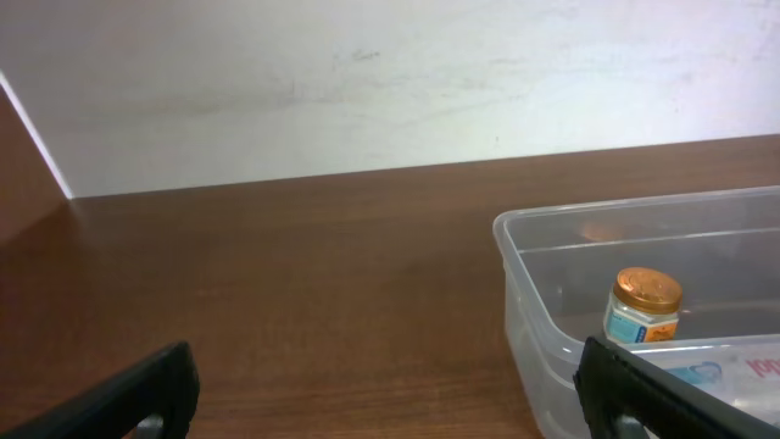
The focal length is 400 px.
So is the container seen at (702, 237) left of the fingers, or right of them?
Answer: Right
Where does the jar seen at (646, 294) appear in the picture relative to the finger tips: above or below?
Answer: Above
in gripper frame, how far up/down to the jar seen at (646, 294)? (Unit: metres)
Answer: 0.088 metres down
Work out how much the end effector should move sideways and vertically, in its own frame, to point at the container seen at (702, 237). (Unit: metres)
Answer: 0.231 metres to the right and 0.066 metres down
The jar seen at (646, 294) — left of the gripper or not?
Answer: No
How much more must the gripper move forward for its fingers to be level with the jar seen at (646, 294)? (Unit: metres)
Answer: Roughly 0.144 metres
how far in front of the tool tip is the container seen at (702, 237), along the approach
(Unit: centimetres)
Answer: Roughly 18.5 centimetres
